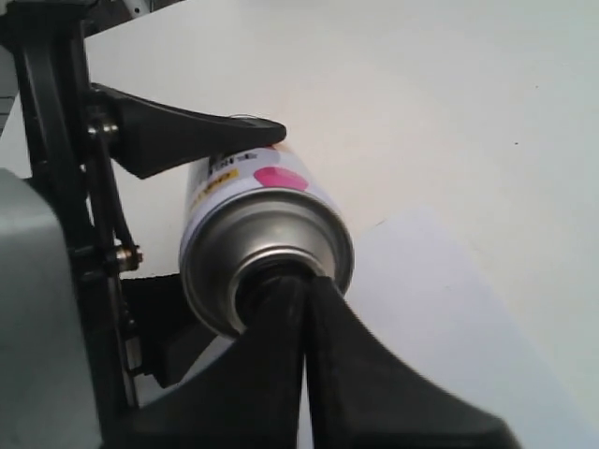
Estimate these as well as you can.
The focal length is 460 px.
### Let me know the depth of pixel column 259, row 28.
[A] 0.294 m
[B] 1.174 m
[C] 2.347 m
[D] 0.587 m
D

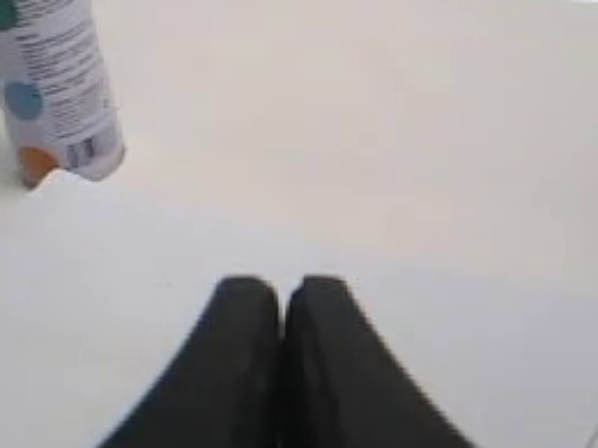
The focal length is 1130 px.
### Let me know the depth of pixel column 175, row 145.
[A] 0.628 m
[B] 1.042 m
A

